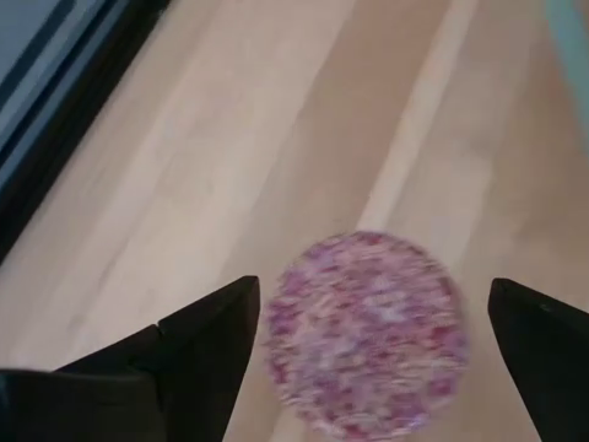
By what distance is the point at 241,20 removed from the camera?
0.702ft

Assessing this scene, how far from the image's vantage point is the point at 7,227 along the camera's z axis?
0.19m

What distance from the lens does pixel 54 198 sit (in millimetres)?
198

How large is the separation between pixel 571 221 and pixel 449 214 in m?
0.05

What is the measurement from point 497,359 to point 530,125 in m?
0.10

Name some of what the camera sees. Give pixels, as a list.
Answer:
- pink candle (365,334)

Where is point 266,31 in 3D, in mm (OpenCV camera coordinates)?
(-14, -98, 209)

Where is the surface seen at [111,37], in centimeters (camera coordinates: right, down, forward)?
(-9.1, -9.2, 20.9)

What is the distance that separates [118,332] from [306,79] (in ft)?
0.46

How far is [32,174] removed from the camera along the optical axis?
7.61 inches

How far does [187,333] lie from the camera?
0.239 ft

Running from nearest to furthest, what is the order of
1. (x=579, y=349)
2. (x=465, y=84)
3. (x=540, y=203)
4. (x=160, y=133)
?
(x=579, y=349) < (x=540, y=203) < (x=465, y=84) < (x=160, y=133)

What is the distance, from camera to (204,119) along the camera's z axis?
19.7 centimetres

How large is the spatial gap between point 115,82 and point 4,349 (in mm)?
133

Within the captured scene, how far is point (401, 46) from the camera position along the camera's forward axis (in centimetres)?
19.1

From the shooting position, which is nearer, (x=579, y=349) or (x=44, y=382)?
(x=44, y=382)

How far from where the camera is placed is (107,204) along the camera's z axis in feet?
0.63

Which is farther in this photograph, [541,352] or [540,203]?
[540,203]
